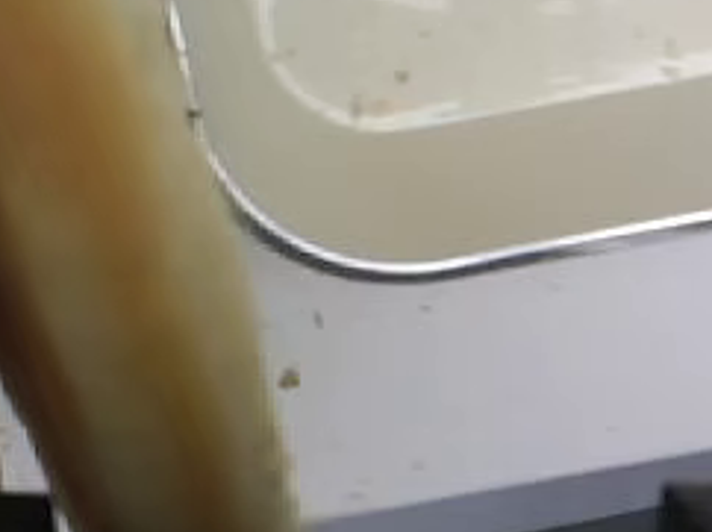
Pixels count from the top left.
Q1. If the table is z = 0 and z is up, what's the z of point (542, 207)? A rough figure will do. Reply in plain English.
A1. Point (542, 207) is 2 cm above the table.

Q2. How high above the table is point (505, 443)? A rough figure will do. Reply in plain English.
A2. Point (505, 443) is 0 cm above the table.

